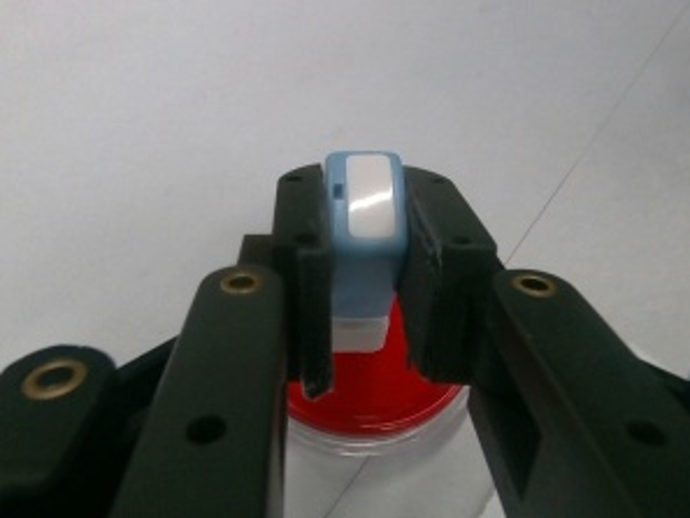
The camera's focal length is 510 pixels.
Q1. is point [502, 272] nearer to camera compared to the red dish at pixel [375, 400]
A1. Yes

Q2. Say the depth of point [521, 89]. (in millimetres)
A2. Estimated at 240 mm.

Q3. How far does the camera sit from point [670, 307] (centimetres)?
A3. The depth is 18.2 cm.

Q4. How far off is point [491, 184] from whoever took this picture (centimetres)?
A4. I'd estimate 20.6 cm.

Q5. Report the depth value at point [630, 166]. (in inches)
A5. Close to 8.6 in.

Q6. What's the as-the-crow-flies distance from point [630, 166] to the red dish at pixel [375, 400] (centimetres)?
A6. Around 16.0 cm, point to point.

